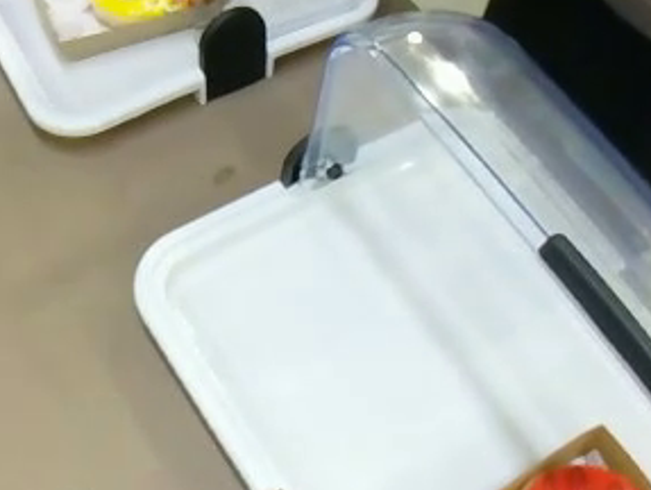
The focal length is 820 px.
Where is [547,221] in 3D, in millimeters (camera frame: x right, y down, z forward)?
(99, -11, 359)

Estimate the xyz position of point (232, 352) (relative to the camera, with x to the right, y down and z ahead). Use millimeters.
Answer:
(-58, 67, 509)

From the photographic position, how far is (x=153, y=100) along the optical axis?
23.00 inches

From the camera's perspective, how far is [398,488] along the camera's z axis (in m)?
0.47

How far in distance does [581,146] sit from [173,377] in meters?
0.28

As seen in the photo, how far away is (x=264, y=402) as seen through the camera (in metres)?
0.49

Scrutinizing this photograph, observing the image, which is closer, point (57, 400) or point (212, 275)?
point (57, 400)

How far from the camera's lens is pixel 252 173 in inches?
23.27

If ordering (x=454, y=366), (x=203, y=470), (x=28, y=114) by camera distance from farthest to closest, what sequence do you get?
(x=28, y=114), (x=454, y=366), (x=203, y=470)

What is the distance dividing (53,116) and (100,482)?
10.39 inches

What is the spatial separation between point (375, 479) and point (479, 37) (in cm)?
26.3

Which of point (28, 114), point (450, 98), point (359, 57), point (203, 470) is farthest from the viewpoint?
point (28, 114)

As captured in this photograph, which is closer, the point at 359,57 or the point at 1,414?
the point at 359,57

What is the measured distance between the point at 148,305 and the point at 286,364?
0.307ft

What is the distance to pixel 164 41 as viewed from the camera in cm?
64.0

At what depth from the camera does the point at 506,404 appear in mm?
511

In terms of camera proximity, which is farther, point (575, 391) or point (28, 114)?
point (28, 114)

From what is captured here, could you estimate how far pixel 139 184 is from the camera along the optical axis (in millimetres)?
576

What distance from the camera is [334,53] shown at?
43.4 cm

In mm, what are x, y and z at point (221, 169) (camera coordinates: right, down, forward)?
(-75, -55, 590)

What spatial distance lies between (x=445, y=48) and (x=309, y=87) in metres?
0.23

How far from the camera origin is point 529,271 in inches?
22.31

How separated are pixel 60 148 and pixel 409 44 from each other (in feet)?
0.96
